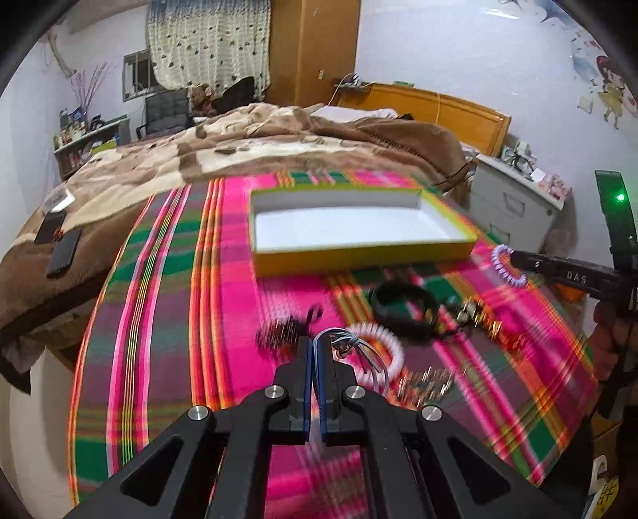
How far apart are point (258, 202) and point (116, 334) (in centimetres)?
25.1

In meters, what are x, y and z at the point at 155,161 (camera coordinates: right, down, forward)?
(-0.581, -0.423, 0.669)

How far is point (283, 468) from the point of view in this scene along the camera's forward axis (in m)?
0.116

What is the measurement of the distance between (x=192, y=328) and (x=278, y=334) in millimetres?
77

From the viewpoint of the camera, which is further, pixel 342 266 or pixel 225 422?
pixel 342 266

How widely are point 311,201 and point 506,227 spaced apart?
2.794 feet

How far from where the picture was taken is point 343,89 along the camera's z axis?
1641mm

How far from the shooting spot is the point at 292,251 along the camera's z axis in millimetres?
221

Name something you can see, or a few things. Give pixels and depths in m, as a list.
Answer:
- plaid bed cover (168, 304): 0.200 m

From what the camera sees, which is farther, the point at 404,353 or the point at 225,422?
the point at 404,353

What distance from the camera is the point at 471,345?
0.192 meters

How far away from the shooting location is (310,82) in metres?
1.558

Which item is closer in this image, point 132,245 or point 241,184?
point 132,245

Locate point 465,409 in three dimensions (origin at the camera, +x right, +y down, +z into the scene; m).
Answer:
(0.116, 0.101, 0.146)

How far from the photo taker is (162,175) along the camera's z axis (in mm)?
591

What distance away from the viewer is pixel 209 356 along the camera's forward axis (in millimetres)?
169

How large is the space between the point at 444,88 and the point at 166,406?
181.9 centimetres

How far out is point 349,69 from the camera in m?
1.574
